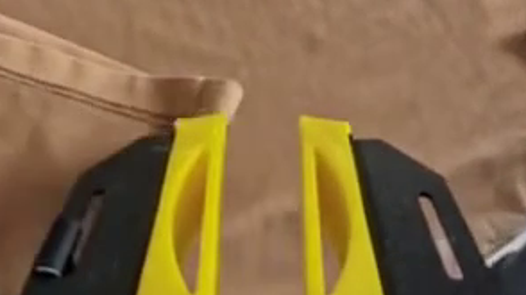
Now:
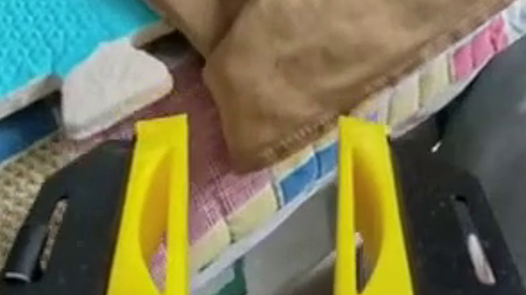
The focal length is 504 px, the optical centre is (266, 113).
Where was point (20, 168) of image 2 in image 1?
hidden
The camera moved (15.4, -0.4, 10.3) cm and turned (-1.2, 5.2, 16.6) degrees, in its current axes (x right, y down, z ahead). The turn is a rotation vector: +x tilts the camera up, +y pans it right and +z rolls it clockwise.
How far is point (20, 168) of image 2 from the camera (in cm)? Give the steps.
In image 1: hidden, so can't triangulate
Depth by eye ≈ 21.3 cm
